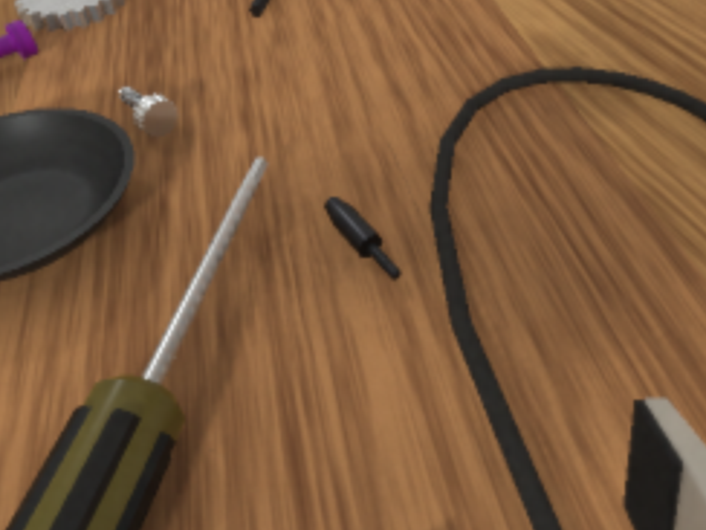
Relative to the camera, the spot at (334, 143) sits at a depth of 0.239 metres.
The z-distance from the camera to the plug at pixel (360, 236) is 0.196 metres.
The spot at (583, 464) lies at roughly 0.154 metres from the camera.
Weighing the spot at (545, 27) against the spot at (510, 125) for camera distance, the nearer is the spot at (510, 125).
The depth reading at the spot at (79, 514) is 0.135 metres.
